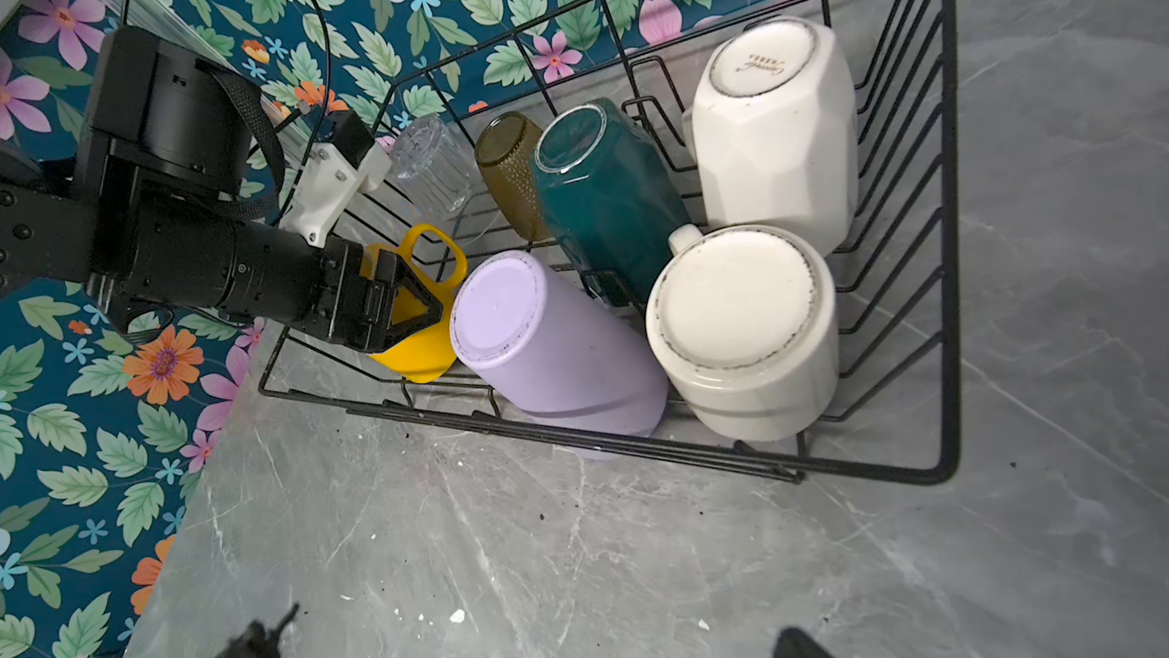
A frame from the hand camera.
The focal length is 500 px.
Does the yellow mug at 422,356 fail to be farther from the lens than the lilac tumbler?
No.

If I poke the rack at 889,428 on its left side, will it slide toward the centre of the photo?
No.

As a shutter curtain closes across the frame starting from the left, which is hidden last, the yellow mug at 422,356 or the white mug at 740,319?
The white mug.

